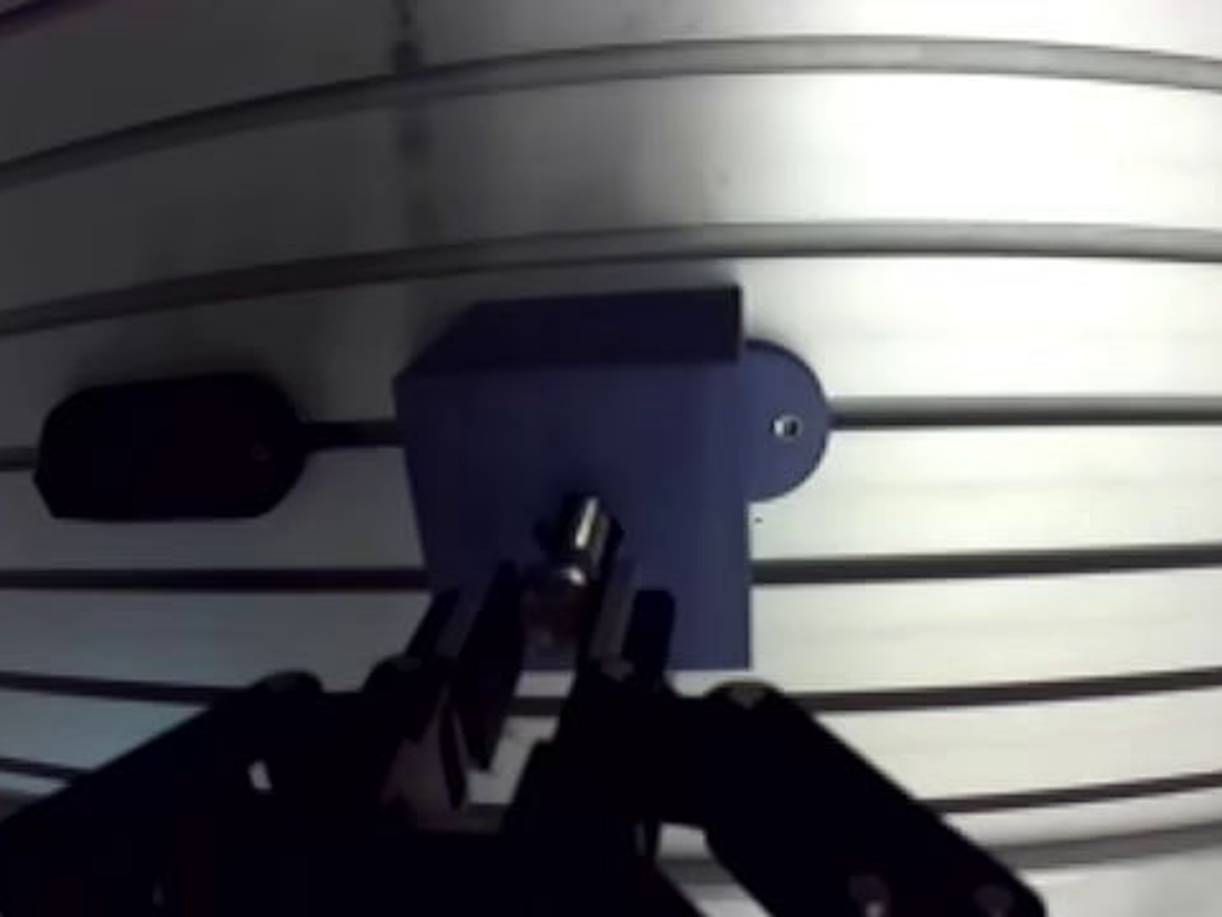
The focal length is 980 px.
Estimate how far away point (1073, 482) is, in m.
0.280
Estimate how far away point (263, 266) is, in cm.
25.5
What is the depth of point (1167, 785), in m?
0.338
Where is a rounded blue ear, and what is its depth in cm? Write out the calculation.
Location: (787, 413)
Edges: (784, 351), (790, 491)
Size in pixels = sqrt((790 - 784)**2 + (491 - 351)**2) = 140 px
True size ~ 3.9 cm
Depth = focal length * true size / size in pixels = 980 * 3.9 / 140 = 27.3 cm
